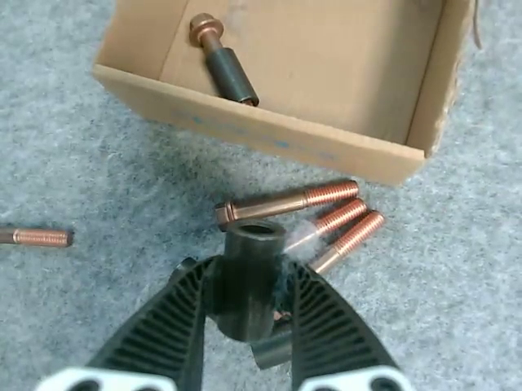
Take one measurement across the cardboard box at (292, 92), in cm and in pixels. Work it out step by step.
True span ≈ 15.3 cm
Opposite edges: (112, 92), (452, 92)
Span in the image = 452 − 112 = 340 px
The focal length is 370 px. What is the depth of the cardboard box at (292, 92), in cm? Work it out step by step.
Distance = focal length × true span / span in the image = 370 × 15.3 / 340 = 16.6 cm
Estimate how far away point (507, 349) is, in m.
0.174
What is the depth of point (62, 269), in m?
0.207
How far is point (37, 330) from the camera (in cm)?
20.2
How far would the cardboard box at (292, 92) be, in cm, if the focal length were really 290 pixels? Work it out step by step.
Distance = focal length × true span / span in the image = 290 × 15.3 / 340 = 13.1 cm
